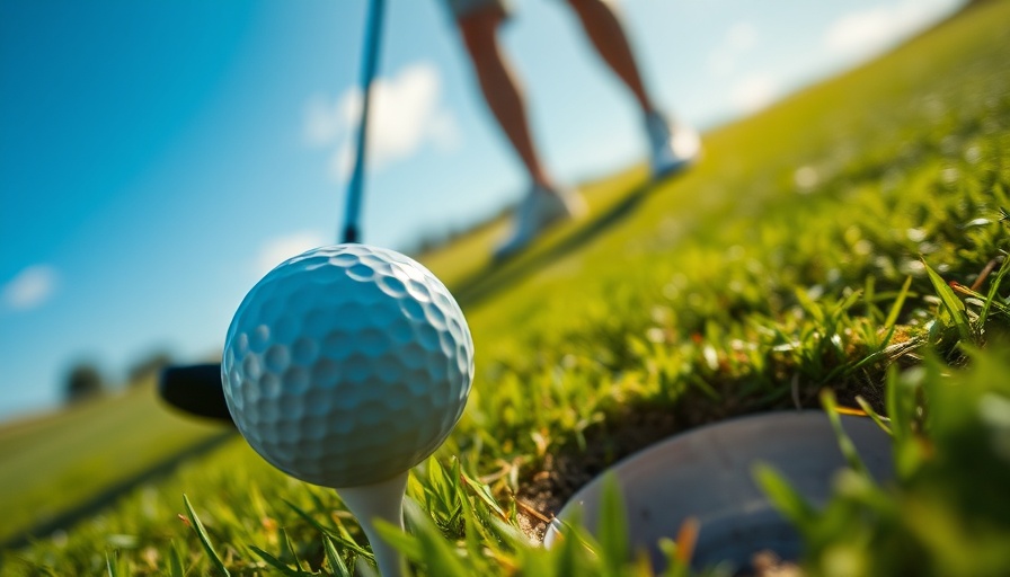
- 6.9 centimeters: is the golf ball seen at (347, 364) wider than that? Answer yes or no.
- No
